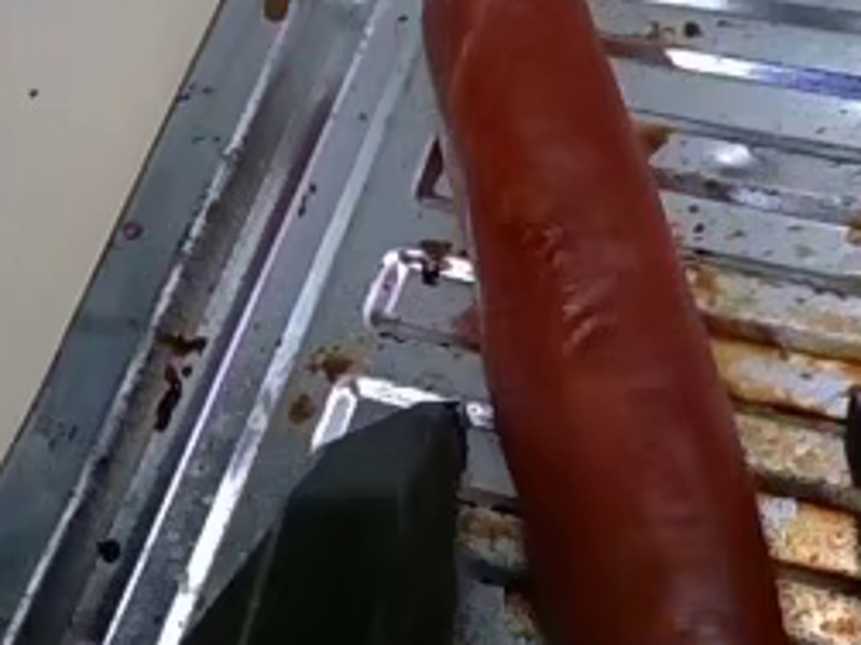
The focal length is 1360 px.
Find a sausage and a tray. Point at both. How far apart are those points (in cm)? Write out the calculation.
Sausage: pixel (602, 440), depth ≈ 9.3 cm
Tray: pixel (73, 578), depth ≈ 11.0 cm
Offset in the image plane ≈ 4.5 cm
Depth offset = 11.0 - 9.3 = 1.7 cm
Distance = √(offset in the image plane² + depth offset²) = √(4.5² + 1.7²) = 4.8 cm
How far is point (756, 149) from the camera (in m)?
0.13
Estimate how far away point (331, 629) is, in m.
0.07
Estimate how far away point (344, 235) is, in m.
0.13
